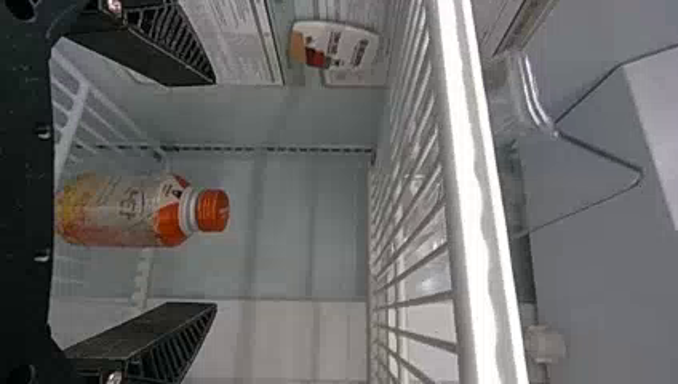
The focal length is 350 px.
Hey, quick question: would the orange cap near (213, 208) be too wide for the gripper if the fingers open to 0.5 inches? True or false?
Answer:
true
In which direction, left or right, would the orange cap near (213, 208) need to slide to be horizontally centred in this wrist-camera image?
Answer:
right
